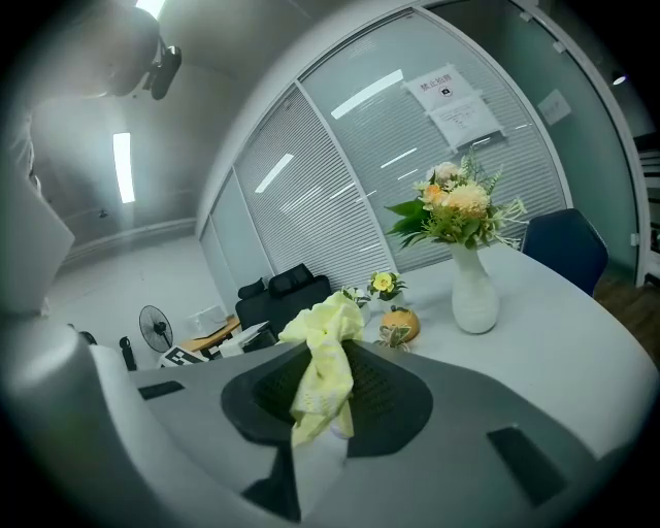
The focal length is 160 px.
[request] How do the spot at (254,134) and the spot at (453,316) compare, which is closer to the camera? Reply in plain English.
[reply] Depth-wise, of the spot at (254,134) and the spot at (453,316), the nearer is the spot at (453,316).
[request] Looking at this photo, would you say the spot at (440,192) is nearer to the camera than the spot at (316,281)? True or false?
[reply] True.
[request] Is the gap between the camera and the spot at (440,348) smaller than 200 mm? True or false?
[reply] False.
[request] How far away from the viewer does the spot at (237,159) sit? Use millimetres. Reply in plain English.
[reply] In camera coordinates, the spot at (237,159) has a depth of 1439 mm.
